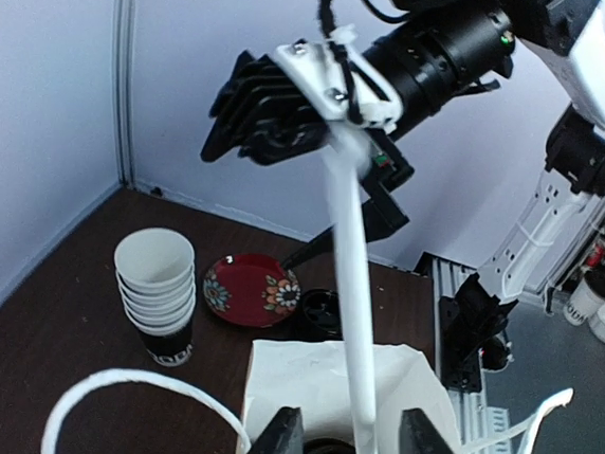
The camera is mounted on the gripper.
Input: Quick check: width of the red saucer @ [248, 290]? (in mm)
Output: 156
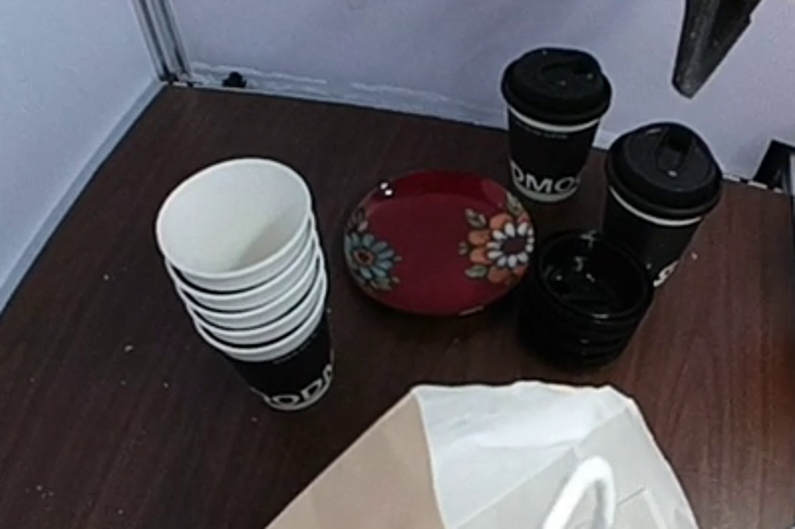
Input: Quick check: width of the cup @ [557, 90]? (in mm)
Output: 71
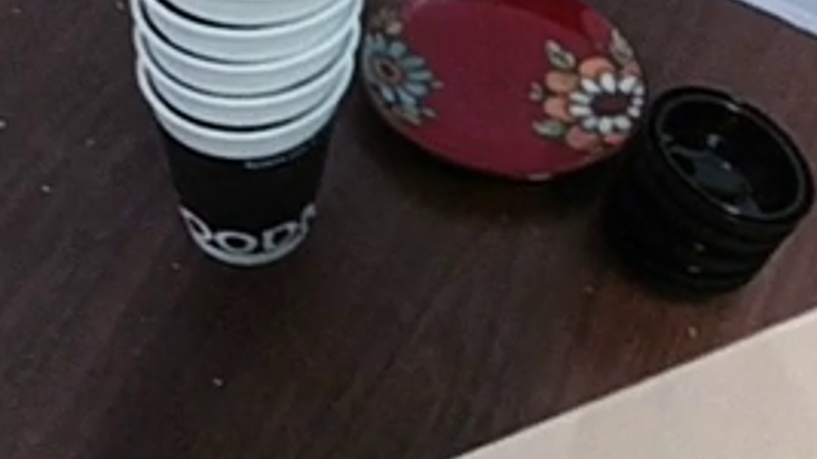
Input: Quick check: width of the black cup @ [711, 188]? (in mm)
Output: 82
